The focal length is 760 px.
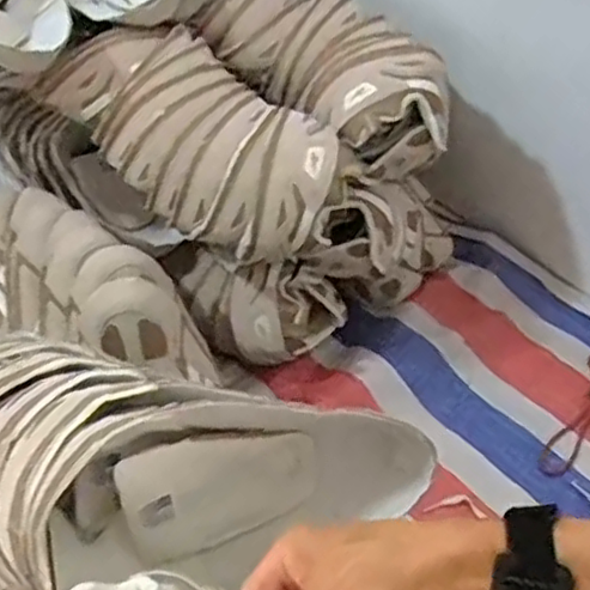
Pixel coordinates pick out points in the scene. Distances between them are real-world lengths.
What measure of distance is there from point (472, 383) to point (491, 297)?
138 millimetres

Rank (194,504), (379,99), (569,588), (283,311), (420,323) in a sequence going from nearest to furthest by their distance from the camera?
(569,588)
(194,504)
(379,99)
(283,311)
(420,323)

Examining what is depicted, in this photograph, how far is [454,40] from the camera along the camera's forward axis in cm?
93.8

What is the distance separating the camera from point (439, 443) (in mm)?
868

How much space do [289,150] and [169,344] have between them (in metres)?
0.225

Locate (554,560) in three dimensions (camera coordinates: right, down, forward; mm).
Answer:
(120, 123, 348)

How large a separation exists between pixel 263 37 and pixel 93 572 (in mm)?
624

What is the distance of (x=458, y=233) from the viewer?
1.055 metres

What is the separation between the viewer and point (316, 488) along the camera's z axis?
52.3cm

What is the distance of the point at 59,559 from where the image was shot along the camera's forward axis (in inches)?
19.18

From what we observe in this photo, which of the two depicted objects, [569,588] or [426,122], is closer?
[569,588]

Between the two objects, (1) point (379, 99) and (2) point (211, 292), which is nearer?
(1) point (379, 99)

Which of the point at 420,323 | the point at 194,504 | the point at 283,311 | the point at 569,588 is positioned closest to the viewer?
the point at 569,588

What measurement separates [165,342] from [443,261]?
430 millimetres

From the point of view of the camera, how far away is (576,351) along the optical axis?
0.939m

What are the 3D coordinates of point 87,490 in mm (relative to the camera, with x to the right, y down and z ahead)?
(-142, 134, 521)

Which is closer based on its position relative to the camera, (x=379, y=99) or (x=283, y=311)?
(x=379, y=99)

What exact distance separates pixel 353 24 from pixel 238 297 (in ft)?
1.111

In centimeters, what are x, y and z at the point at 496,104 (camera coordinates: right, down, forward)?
(25.1, -23.7, 95.2)

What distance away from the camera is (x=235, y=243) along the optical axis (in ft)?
2.523

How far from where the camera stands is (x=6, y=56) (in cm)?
76.3

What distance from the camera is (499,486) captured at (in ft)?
2.728

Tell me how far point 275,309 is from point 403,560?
51.7 cm
